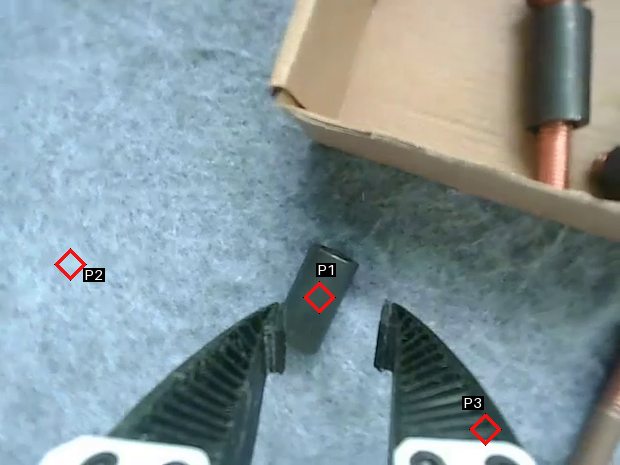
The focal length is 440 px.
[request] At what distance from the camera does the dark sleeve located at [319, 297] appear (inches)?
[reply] 5.7 inches
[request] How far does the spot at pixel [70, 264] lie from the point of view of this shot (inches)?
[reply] 7.2 inches
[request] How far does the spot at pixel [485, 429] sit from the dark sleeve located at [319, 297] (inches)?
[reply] 2.8 inches
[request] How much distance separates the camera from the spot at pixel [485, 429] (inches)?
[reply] 3.3 inches
